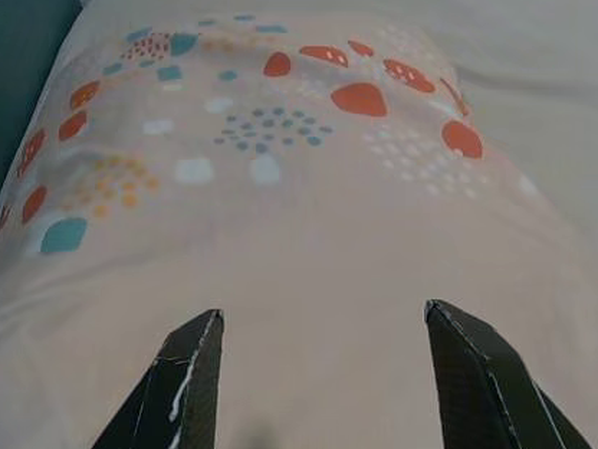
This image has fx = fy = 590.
### Depth reading at pixel (456, 169)?
34 centimetres

### what is distance of pixel (239, 203) to the camera
29 centimetres

### I want to know how far pixel (72, 363) is from the camera.
22 centimetres

### Compare pixel (381, 284) with pixel (472, 399): which one is closer to the camera?
pixel (472, 399)

### Order pixel (508, 354) and pixel (311, 131) by distance to the camera: which is closest?
pixel (508, 354)

### I'd like to know the distance between pixel (456, 169) and pixel (381, 284).
10 centimetres

